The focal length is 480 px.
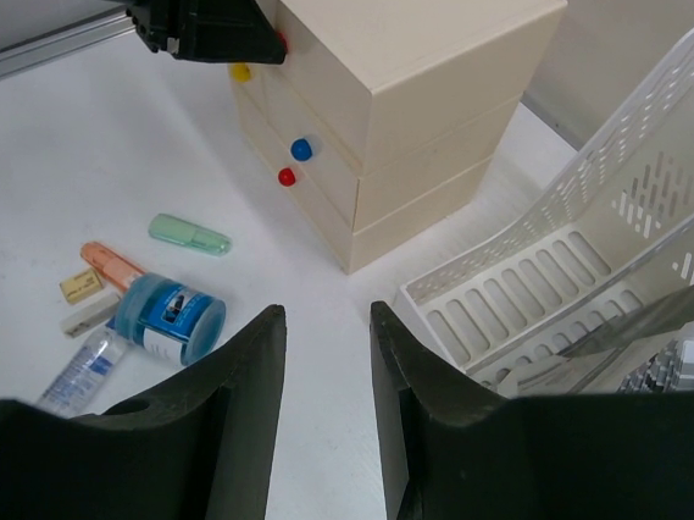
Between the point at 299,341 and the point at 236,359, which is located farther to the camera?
the point at 299,341

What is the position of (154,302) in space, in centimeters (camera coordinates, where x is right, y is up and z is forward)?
(-16.0, -3.5, 40.0)

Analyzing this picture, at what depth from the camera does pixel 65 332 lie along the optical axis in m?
0.431

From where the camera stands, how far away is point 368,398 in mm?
435

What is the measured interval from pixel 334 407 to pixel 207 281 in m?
0.174

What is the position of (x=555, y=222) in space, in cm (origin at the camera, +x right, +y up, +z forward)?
(21.0, 3.8, 48.5)

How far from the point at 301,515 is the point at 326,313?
17.5cm

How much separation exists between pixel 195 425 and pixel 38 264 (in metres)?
0.503

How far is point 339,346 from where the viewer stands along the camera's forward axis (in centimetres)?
45.6

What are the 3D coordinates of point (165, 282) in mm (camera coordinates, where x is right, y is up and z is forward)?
(-157, -19, 415)

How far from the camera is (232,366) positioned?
9.5 cm

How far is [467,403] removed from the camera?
0.074 metres

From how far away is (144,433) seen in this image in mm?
46

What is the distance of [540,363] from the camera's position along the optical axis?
44.1cm

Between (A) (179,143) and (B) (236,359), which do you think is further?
(A) (179,143)

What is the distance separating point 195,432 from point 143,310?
367 millimetres

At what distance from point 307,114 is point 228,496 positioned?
0.335 m

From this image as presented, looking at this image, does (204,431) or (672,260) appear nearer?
(204,431)

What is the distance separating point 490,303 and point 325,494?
0.771ft

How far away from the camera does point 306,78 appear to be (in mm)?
344

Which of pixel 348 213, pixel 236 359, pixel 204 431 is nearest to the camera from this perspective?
pixel 204 431

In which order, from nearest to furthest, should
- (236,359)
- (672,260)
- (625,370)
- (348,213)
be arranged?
(236,359), (625,370), (348,213), (672,260)

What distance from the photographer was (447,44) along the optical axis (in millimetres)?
302
